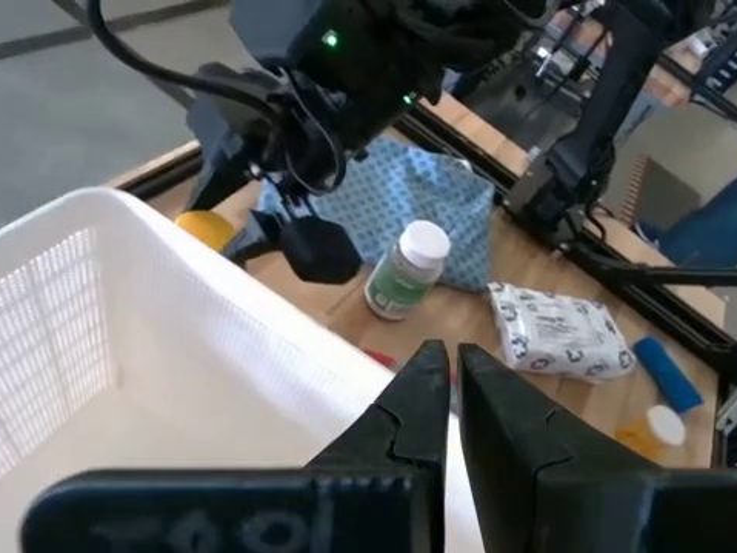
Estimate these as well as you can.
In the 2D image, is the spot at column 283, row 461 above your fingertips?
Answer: No.
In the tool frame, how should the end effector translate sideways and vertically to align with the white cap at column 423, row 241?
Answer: Right by 0.1 centimetres; down by 7.8 centimetres.
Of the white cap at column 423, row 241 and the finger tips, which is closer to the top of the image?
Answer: The white cap at column 423, row 241.
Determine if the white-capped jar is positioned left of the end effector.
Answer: Yes.
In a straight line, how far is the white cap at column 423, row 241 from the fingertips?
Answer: About 39.9 centimetres.
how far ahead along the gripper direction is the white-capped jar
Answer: About 38.2 centimetres.
